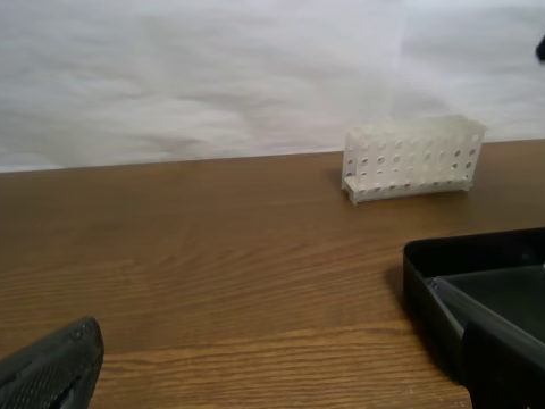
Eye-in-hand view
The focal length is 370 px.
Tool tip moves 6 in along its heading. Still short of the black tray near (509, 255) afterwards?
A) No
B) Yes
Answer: B
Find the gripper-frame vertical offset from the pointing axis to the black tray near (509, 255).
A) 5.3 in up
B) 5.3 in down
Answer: B
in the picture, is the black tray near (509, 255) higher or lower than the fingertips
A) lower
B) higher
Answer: B
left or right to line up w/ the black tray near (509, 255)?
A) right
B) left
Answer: A
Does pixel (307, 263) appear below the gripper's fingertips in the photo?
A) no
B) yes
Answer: A
